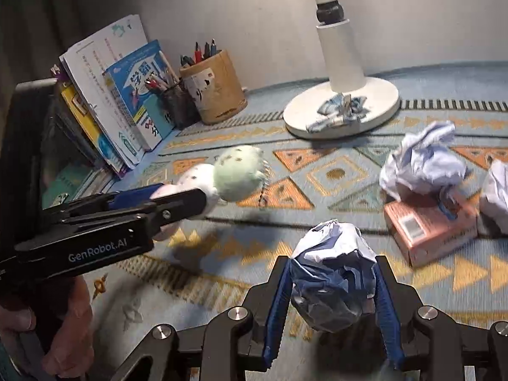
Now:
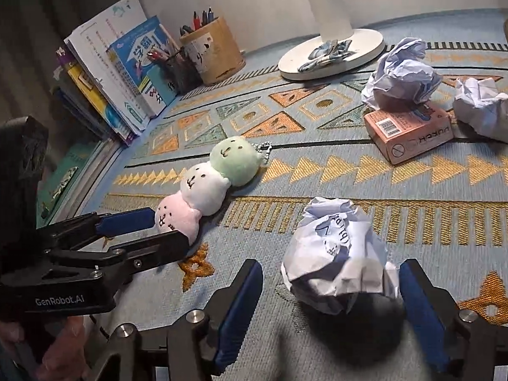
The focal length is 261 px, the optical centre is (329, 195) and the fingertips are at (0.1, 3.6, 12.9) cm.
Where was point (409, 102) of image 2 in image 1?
[435, 195]
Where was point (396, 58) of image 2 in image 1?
[425, 150]
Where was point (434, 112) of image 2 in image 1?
[461, 208]
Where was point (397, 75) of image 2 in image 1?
[427, 175]
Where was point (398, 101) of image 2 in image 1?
[424, 196]
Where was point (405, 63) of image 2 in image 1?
[436, 159]
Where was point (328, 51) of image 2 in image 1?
[341, 108]
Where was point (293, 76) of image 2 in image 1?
[300, 133]
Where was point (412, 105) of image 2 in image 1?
[438, 198]
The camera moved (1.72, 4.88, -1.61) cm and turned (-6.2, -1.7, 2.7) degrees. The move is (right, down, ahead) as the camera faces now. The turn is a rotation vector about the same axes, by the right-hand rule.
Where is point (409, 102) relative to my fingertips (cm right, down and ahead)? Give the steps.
Same point in image 1: (435, 195)
Lens distortion: too large to triangulate
Depth ≈ 18.6 cm
Right of the camera ≈ 6.2 cm
Down from the camera ≈ -7.2 cm
From the fingertips = (right, down, depth) - fingertips = (6.2, -7.2, 18.6) - (0.1, 3.6, 12.9) = (6.1, -10.8, 5.7) cm
Between the fingers? no
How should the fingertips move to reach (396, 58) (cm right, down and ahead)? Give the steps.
Same point in image 1: (425, 150)
Lens distortion: too large to triangulate
Depth ≈ 16.3 cm
Right of the camera ≈ 4.8 cm
Down from the camera ≈ -9.9 cm
From the fingertips = (right, down, depth) - fingertips = (4.8, -9.9, 16.3) - (0.1, 3.6, 12.9) = (4.7, -13.5, 3.4) cm
Between the fingers? no
